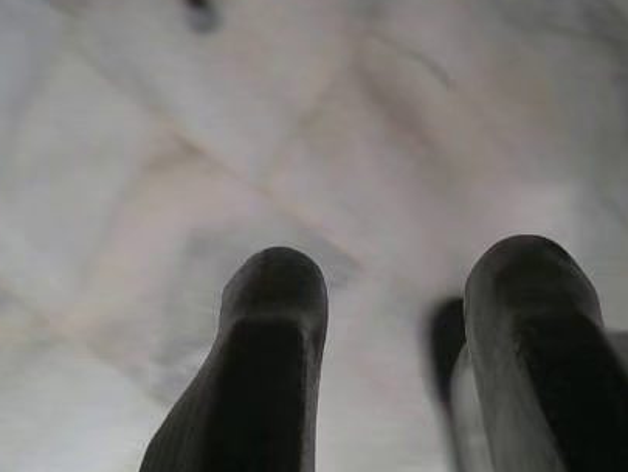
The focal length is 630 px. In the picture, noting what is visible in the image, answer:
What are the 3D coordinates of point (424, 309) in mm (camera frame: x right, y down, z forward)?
(103, 69, 587)

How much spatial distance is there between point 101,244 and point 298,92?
9.63 inches

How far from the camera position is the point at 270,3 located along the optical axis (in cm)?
60.9

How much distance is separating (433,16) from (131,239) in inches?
14.14

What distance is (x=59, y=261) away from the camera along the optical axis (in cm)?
64.7

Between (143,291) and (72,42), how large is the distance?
0.255 metres

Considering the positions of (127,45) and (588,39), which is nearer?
(588,39)

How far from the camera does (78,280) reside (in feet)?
2.112

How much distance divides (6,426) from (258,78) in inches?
16.93

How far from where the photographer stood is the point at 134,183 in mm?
633

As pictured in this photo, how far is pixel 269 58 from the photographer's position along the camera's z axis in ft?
2.001

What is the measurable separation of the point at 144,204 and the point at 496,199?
1.108 ft

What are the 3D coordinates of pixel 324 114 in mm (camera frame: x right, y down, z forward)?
(11, -115, 602)

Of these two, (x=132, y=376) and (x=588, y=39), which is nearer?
(x=588, y=39)

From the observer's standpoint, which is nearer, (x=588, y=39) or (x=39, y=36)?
(x=588, y=39)

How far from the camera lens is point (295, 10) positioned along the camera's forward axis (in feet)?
1.988

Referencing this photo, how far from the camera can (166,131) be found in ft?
2.057

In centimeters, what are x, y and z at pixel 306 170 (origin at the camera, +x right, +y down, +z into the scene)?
(-0.6, -6.2, 60.5)

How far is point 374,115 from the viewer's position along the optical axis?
1.952 feet

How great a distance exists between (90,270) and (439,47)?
401mm

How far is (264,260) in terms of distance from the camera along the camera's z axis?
9.9cm
